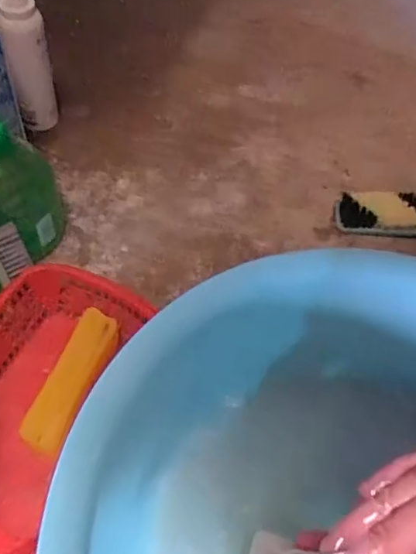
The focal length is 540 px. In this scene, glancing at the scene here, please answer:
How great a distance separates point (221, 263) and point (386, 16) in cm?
55.6

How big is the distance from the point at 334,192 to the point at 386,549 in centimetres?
39.1

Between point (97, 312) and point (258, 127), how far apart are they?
32.5cm

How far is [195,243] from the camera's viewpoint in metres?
0.526

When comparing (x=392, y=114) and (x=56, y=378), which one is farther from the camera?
(x=392, y=114)

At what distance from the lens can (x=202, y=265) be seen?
511 mm

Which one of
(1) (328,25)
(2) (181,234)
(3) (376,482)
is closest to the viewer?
(3) (376,482)

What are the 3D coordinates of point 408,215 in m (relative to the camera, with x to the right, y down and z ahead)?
(0.203, -0.062, 0.542)

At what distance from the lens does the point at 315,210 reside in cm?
56.5

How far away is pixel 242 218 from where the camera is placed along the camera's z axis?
0.546 m

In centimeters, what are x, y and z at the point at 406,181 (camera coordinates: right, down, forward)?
(22.1, -10.7, 59.8)

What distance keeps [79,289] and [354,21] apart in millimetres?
579

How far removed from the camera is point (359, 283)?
378 mm

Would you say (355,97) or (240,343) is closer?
(240,343)

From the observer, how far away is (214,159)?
58.7 cm

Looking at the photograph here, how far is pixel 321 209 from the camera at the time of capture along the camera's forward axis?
0.567 m

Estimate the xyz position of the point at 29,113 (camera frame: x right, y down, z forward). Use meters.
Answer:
(-0.192, -0.176, 0.572)

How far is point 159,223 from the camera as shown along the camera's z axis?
53.6cm

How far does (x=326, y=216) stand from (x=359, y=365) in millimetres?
192

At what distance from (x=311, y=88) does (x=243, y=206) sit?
21.0 cm

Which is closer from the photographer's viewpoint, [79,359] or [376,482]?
[376,482]

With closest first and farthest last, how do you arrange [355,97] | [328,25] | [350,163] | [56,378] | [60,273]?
[56,378], [60,273], [350,163], [355,97], [328,25]

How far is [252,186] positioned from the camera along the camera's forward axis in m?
0.571
